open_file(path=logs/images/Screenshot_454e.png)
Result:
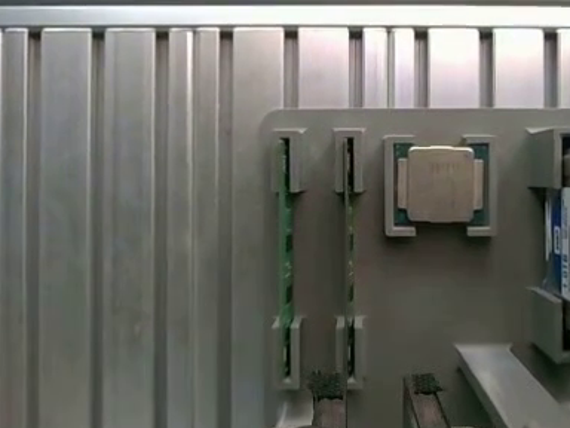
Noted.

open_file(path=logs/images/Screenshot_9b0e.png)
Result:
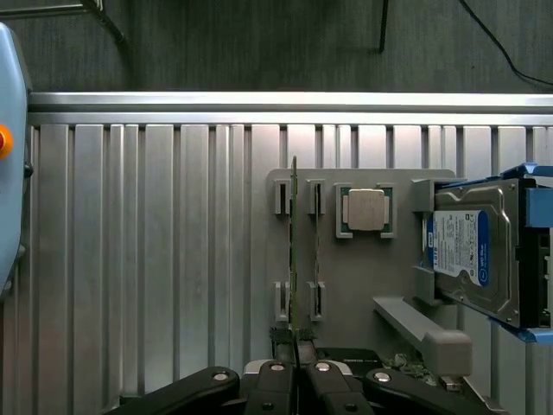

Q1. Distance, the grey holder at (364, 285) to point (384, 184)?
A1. About 112 millimetres

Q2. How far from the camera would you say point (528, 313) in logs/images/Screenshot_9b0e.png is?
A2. About 225 millimetres

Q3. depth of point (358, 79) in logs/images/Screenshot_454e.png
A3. About 351 millimetres

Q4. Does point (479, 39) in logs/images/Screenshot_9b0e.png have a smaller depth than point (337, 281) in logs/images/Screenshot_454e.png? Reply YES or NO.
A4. NO

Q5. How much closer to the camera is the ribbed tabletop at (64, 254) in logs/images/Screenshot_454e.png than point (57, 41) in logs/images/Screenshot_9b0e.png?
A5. 845 millimetres

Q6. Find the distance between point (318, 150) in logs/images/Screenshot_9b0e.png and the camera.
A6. About 384 millimetres

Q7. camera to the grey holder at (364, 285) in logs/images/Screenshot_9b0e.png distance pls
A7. About 372 millimetres

